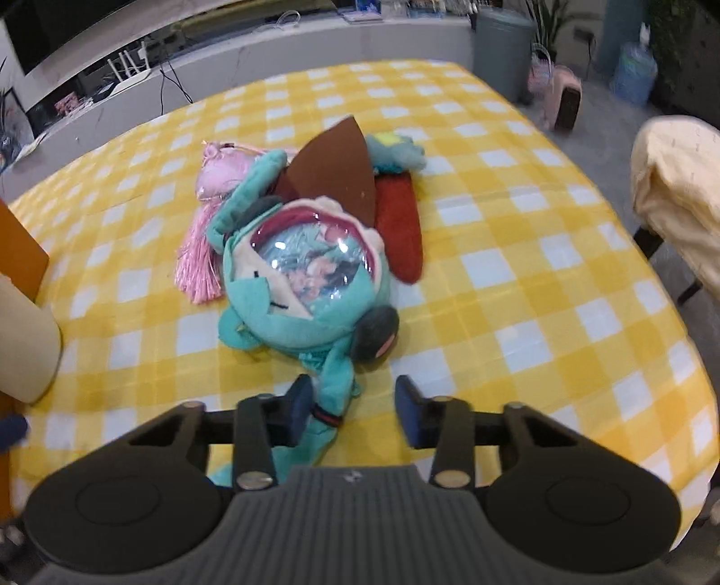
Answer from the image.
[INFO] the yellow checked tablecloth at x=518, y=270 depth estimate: 192 millimetres
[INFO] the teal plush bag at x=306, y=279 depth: 171 millimetres
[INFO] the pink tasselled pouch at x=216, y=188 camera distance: 225 millimetres
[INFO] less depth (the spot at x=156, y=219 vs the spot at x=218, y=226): the spot at x=218, y=226
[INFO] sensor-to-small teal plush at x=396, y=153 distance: 213 millimetres
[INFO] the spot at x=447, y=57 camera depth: 1093 millimetres
